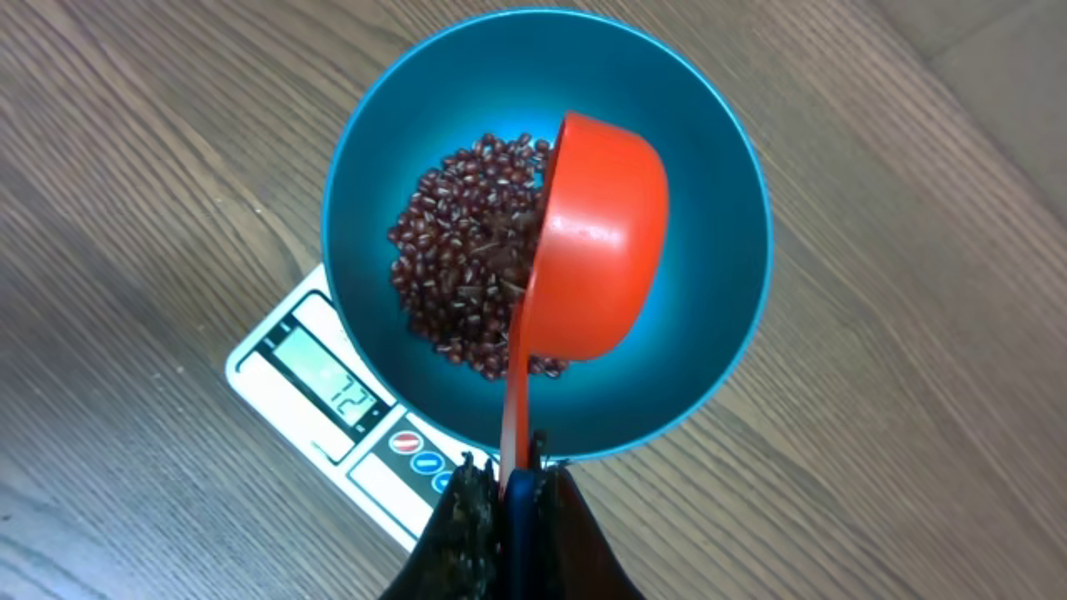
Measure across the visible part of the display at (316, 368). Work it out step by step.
True span ≈ 5.2 cm
Endpoints: (285, 338), (364, 414)
Span in the image = √((364 - 285)² + (414 - 338)²) = 110 px
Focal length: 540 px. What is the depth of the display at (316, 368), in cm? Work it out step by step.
Depth = focal length · true span / span in the image = 540 · 5.2 / 110 = 25.5 cm
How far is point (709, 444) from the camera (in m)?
0.31
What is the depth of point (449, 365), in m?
0.24
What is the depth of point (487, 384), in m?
0.24
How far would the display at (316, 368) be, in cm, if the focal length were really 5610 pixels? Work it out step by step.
Depth = focal length · true span / span in the image = 5610 · 5.2 / 110 = 265.2 cm
